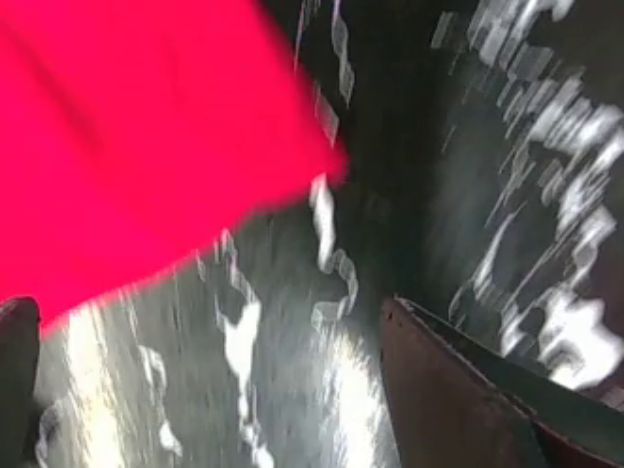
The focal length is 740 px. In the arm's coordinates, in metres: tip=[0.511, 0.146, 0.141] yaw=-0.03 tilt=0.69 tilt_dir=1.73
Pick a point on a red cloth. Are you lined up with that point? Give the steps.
Red cloth: at (27, 89)
Spot straight below the gripper: (261, 207)
Offset right in the image ~ -0.084 m
Offset up in the image ~ 0.043 m
Image right, in the arm's axes = (cos(yaw), sin(yaw)) = (cos(-0.03), sin(-0.03)) = (1.000, -0.030)
Image up, in the arm's axes = (-sin(yaw), cos(yaw)) = (0.030, 1.000)
Move = offset right * image right + offset up * image up = -0.084 * (1.000, -0.030) + 0.043 * (0.030, 1.000) = (-0.083, 0.046) m
Target = tip + move = (0.511, 0.146) + (-0.083, 0.046) = (0.428, 0.192) m
Length of the move = sqrt((-0.083)**2 + 0.046**2) = 0.095 m
Lined up (within 0.02 m)? 0.095 >= 0.02, so no
